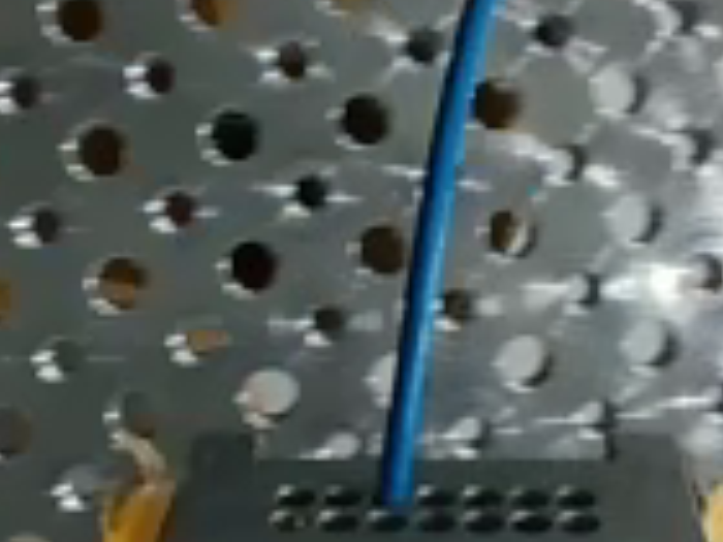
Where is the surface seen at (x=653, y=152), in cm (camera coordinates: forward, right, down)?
(23.9, 4.5, -1.8)

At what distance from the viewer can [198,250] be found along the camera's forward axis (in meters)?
0.234

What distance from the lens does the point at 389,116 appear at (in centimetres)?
23.7

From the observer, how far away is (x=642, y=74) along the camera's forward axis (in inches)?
9.38

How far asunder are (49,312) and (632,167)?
91 mm

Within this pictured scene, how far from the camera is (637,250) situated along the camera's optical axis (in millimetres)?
239

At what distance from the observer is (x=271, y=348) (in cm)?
23.5

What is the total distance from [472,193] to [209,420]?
0.173 ft

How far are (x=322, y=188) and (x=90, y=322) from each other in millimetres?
40

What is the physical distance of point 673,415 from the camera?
241mm

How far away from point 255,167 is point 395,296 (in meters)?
0.029

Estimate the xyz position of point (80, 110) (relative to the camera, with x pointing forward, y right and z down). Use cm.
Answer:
(23.2, -4.1, -2.4)

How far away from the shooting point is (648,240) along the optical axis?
23.9cm

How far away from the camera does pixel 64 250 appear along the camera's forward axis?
0.232 metres

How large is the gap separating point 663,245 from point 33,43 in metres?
0.099

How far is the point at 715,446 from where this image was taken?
0.242 m

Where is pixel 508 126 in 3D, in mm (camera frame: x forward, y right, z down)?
(237, 22, -22)

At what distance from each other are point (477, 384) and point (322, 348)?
2.5cm
